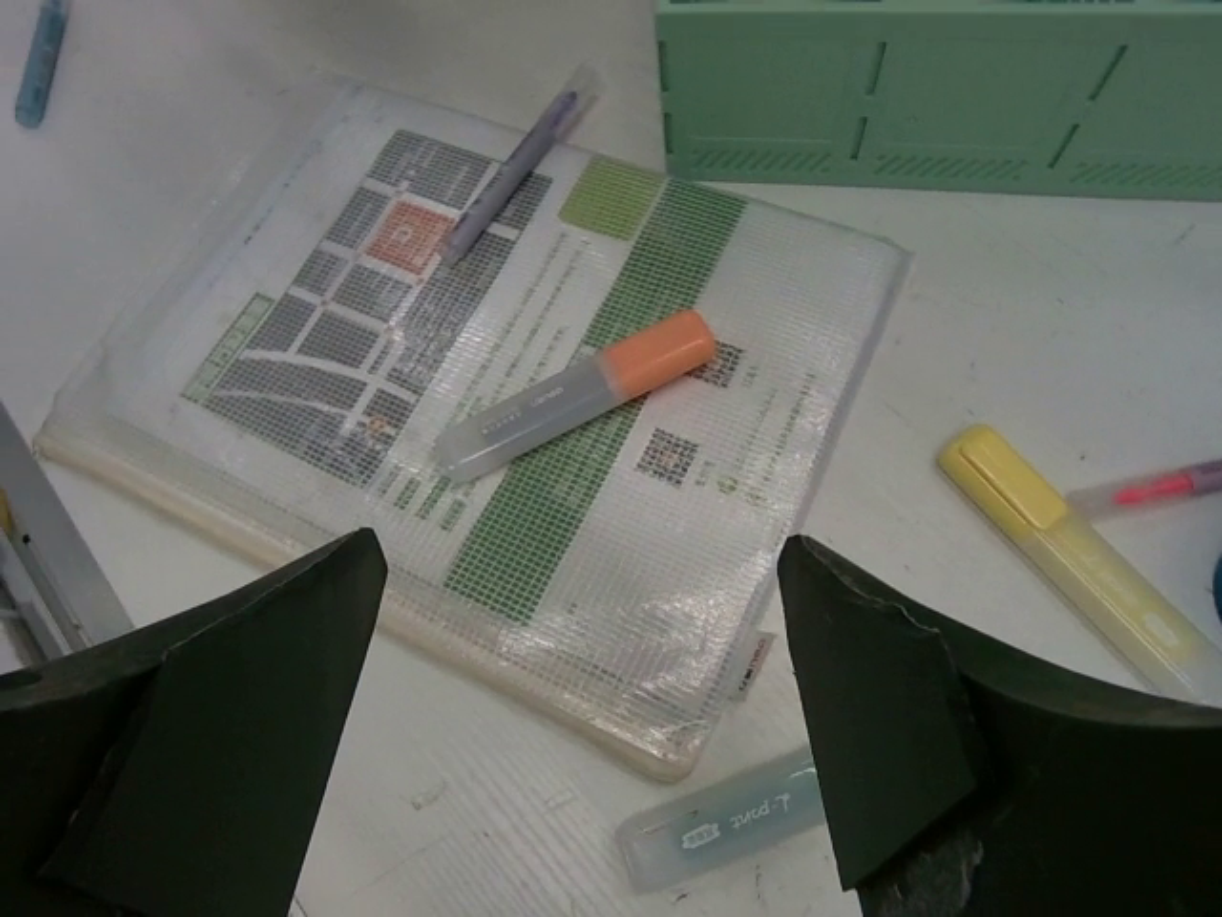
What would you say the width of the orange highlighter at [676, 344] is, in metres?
roughly 0.022 metres
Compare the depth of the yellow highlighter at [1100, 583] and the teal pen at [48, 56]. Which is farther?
the teal pen
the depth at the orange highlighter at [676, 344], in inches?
11.6 inches from the camera.
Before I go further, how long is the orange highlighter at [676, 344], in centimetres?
12.1 centimetres end to end.
